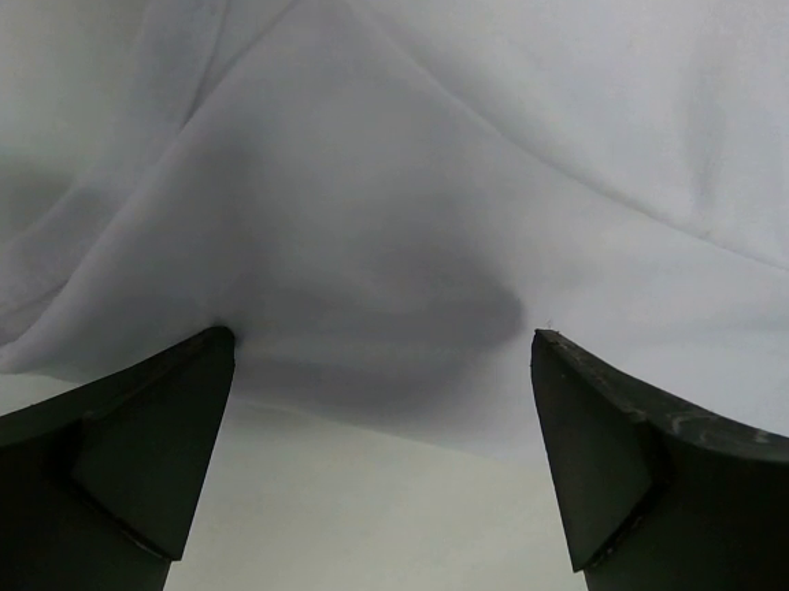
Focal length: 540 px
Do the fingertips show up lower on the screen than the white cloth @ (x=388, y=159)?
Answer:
yes
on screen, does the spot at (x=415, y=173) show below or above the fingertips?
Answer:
above
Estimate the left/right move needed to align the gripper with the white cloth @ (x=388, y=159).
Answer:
right by 3mm
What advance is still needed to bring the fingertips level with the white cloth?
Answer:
23mm
